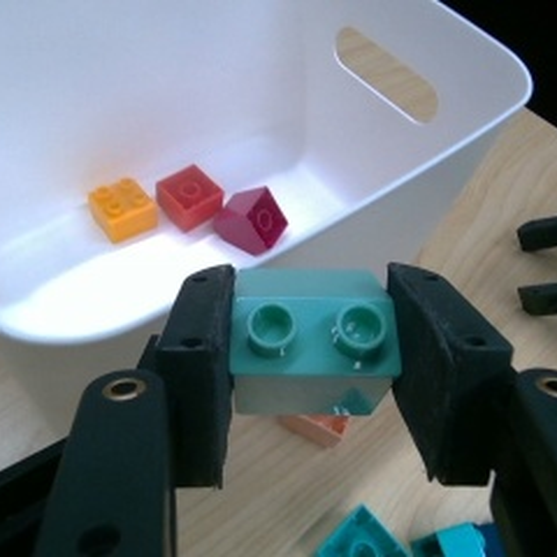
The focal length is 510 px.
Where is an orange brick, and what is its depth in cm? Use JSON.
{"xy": [124, 207], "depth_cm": 30.9}
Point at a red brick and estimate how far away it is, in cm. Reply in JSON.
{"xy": [189, 198], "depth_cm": 32.2}
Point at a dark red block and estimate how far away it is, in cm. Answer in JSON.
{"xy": [254, 216], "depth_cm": 31.2}
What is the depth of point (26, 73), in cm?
24.8
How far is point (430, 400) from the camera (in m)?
0.07
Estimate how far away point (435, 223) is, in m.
0.28
